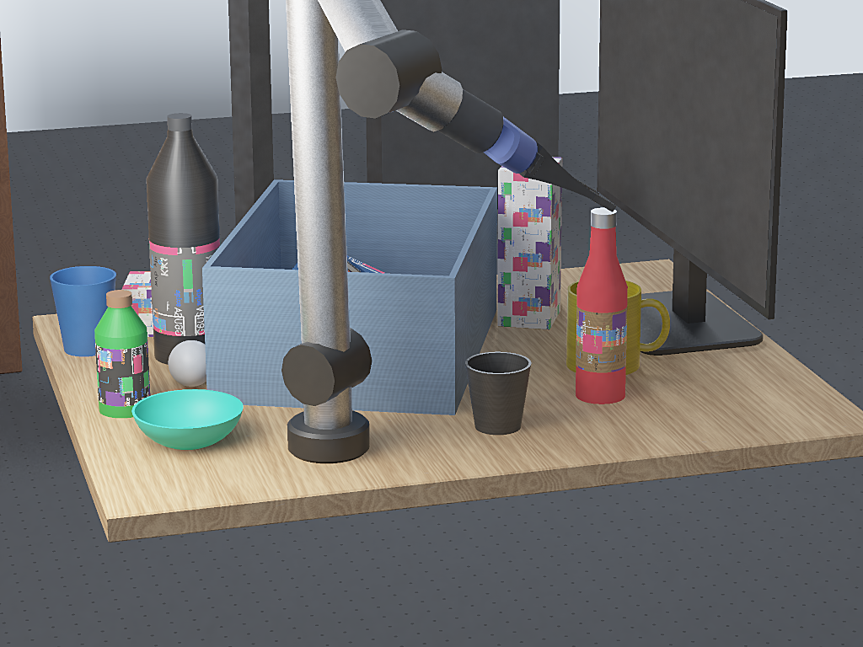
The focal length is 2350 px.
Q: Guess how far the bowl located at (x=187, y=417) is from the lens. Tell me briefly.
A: Looks like 2.74 m.
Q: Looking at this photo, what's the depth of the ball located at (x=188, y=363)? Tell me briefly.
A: Looks like 2.84 m.
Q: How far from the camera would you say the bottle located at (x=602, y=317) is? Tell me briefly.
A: Depth: 2.77 m.
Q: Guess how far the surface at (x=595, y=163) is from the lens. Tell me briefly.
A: I'd estimate 6.96 m.
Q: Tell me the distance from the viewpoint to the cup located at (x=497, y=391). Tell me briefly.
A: 2.69 m or so.
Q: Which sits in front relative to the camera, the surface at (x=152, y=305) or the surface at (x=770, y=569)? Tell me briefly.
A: The surface at (x=152, y=305) sits closer.
